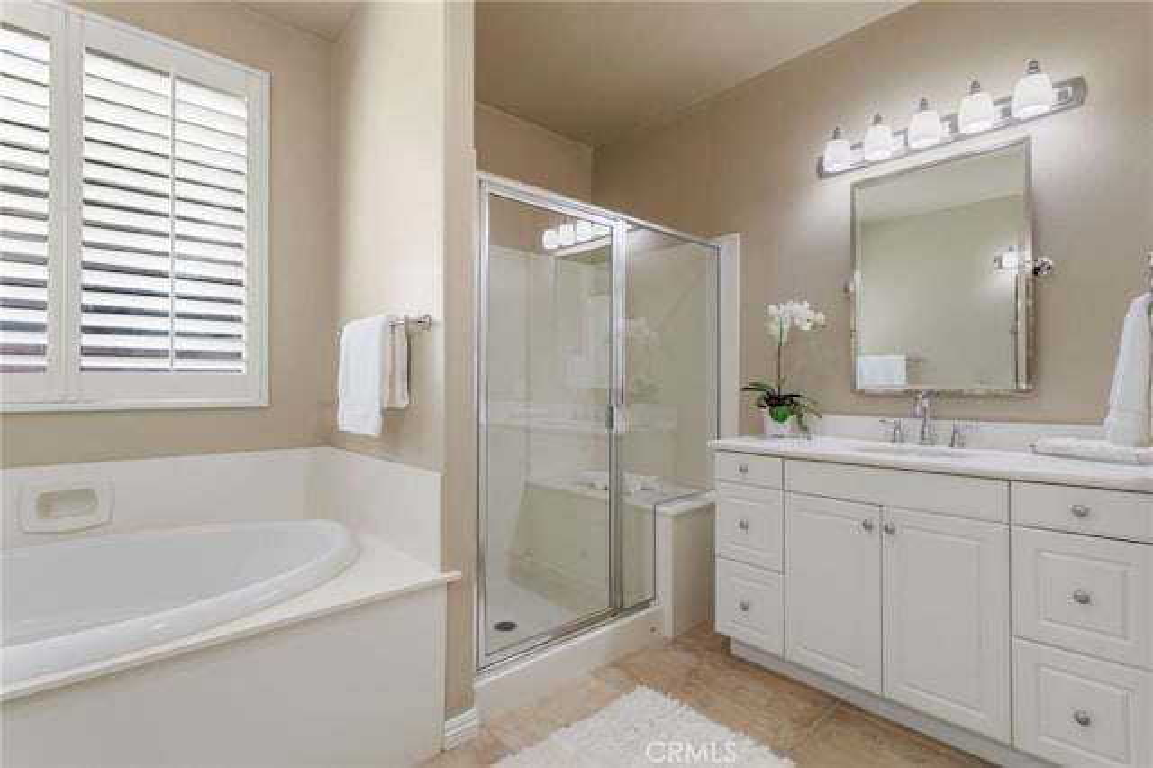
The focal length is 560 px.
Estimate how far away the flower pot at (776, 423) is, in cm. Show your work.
Edge pixels: (762, 418), (795, 418)
Physical size ≈ 14.2 cm
Size in the image = 795 − 762 = 33 px
Depth = focal length × physical size ÷ size in the image = 560 × 14.2 ÷ 33 = 241.0 cm
